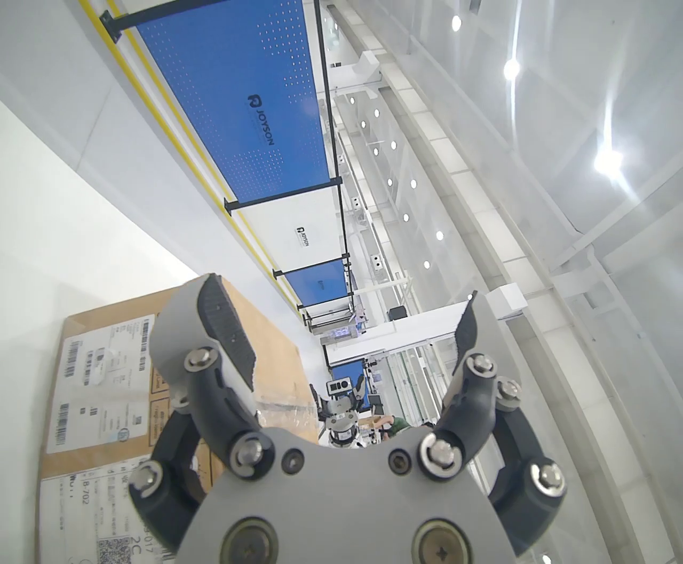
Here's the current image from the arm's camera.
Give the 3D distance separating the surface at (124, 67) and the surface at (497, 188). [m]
6.48
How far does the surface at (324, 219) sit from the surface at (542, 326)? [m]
4.96
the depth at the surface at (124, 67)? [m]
1.25
